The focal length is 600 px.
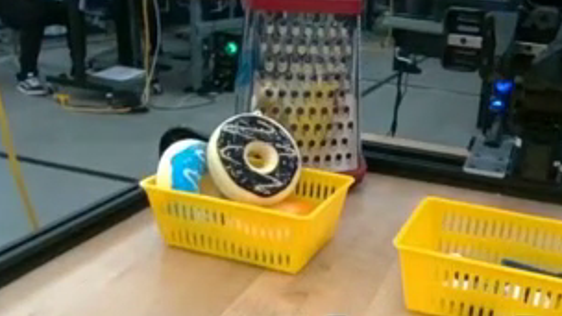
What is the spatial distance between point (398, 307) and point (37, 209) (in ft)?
8.333

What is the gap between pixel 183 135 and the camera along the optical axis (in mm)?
745

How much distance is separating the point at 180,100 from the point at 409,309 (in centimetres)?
429.1

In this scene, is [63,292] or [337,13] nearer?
[63,292]

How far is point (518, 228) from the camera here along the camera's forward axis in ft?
1.533

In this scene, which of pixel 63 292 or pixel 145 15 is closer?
pixel 63 292

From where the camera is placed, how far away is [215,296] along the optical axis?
44.4 cm

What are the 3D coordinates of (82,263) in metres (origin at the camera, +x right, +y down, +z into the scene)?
(-0.154, 0.084, 0.492)

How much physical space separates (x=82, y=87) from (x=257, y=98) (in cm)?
419.0

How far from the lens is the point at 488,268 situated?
37.8 centimetres

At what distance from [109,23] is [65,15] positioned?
380 millimetres

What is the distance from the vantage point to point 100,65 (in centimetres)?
488.3

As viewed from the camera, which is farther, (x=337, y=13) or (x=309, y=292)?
(x=337, y=13)

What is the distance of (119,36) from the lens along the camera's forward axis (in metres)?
4.800

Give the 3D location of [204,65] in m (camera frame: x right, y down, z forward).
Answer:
(-0.579, -0.712, 4.997)

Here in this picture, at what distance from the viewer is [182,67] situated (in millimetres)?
5081

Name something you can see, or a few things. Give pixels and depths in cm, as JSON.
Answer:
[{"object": "toy donut", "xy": [261, 158], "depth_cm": 53.3}]

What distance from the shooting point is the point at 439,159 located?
0.748 meters
